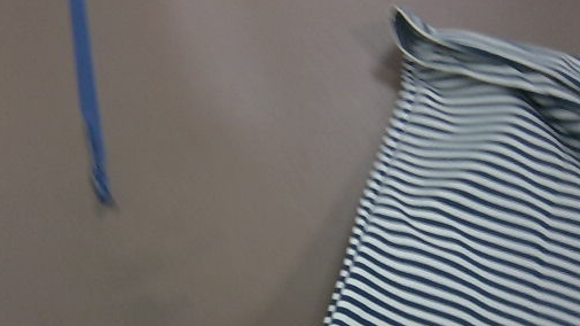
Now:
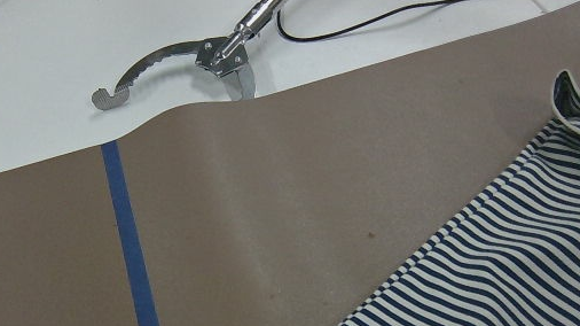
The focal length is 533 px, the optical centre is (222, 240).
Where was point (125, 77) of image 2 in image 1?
out of view
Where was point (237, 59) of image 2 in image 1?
out of view
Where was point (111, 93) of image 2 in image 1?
out of view
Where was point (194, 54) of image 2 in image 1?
out of view
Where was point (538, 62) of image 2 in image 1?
out of view
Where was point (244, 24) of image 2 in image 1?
out of view
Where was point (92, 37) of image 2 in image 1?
out of view
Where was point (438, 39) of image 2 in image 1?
out of view
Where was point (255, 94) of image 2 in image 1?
out of view
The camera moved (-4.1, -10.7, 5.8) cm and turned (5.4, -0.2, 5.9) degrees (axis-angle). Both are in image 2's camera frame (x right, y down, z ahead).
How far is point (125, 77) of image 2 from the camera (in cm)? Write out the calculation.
Same point in image 1: out of view, so can't triangulate
Depth ≈ 49.3 cm
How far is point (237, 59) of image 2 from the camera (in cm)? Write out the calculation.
Same point in image 1: out of view, so can't triangulate
Depth ≈ 47.9 cm
